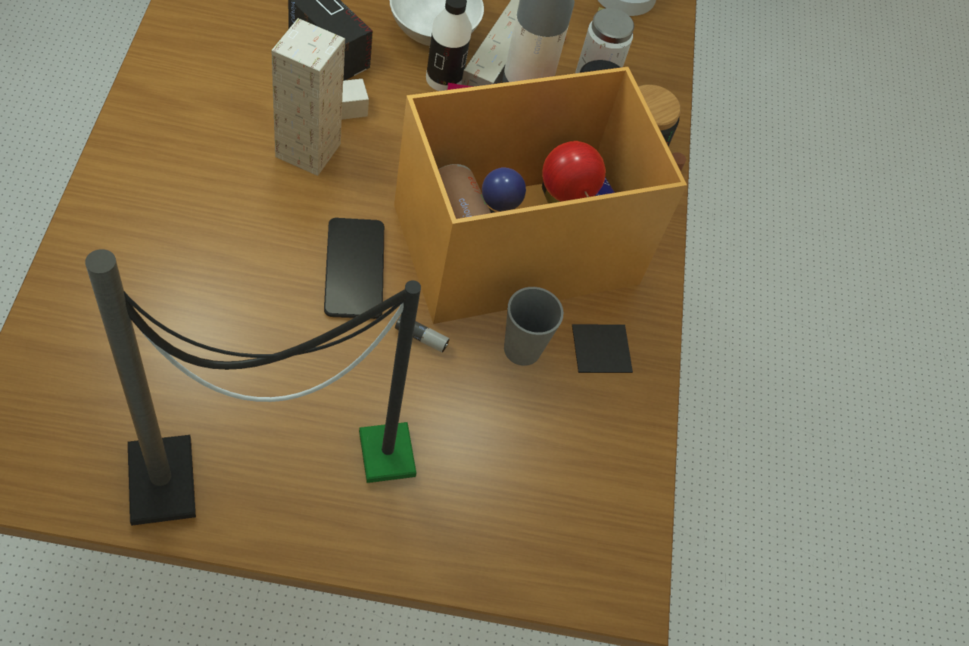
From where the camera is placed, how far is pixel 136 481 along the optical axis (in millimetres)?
1228

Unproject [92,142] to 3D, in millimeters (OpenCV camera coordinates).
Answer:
(-543, -250, 1490)

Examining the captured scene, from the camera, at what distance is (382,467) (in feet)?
4.200

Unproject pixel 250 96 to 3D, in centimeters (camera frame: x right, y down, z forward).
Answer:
(-34.2, -33.2, 157.4)

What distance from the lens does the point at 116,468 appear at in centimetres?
124.8

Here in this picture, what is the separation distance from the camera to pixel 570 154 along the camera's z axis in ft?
4.337

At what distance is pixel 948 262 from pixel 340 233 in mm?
1679

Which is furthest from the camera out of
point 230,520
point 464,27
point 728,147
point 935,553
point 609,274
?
point 728,147

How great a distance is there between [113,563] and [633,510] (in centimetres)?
103.2

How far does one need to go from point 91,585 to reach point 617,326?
105.7 centimetres

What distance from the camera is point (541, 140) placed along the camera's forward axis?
4.830ft

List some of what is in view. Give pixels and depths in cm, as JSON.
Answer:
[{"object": "tile", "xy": [602, 349], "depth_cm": 142.7}, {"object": "battery", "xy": [428, 336], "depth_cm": 137.9}]

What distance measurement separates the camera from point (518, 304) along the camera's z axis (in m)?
1.364

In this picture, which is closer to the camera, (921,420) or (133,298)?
(133,298)

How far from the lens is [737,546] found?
6.806 feet

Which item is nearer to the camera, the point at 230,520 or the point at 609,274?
the point at 230,520

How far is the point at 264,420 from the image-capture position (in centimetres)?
130.6

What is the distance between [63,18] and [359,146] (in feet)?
4.471
